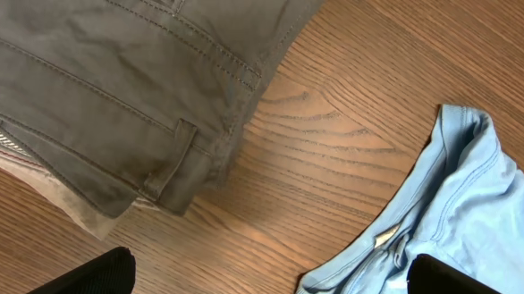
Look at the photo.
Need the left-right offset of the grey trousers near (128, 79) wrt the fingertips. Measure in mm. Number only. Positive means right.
-77
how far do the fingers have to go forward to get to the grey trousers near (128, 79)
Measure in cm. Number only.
8.6
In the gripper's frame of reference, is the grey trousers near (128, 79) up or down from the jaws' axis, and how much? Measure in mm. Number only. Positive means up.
43
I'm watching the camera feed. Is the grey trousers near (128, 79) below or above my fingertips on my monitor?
above
